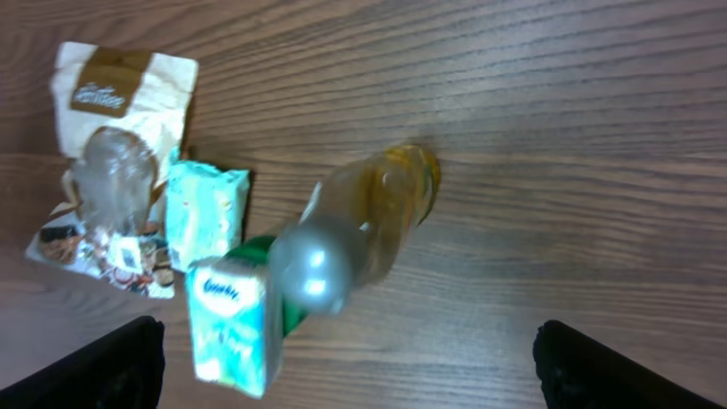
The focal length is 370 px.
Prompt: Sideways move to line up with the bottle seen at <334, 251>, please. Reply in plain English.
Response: 0.008 meters to the left, more or less.

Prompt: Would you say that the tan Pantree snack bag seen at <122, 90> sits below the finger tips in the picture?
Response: No.

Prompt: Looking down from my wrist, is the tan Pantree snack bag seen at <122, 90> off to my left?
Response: yes

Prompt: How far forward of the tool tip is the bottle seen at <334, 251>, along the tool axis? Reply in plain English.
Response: Something like 0.030 meters.

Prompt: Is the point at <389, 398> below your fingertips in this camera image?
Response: Yes.

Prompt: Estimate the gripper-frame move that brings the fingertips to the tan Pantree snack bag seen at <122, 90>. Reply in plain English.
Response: Move 0.204 meters to the left, 0.029 meters up and 0.248 meters forward.

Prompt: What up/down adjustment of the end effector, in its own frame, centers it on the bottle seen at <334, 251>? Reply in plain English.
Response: Around 0.007 meters up, I think.

